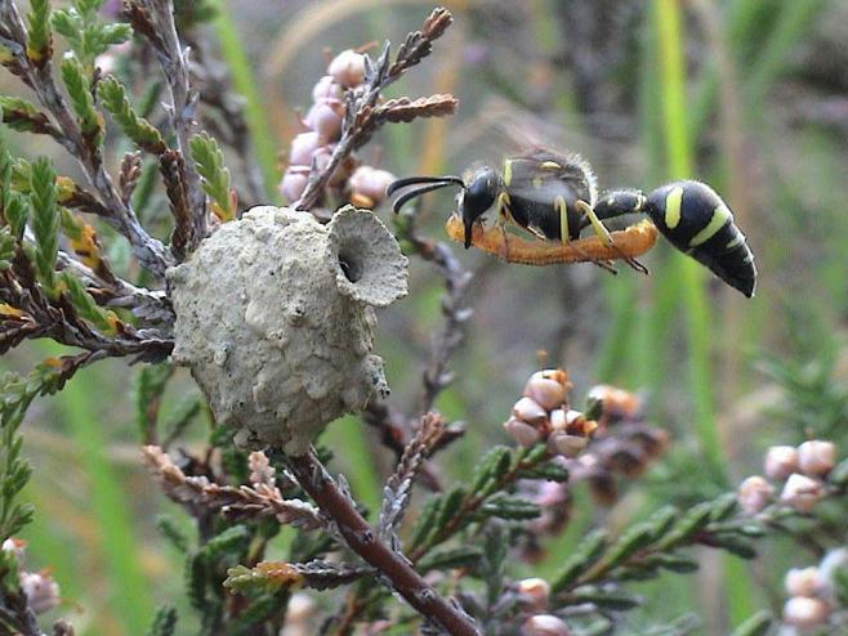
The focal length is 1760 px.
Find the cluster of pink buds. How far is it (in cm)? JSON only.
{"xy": [598, 462], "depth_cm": 10.3}
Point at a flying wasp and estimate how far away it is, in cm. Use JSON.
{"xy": [580, 207], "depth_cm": 7.2}
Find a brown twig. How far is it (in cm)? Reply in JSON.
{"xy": [371, 97], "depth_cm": 7.1}
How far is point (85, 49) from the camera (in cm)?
6.9
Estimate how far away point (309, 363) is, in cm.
6.2
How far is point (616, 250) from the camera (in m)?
0.073
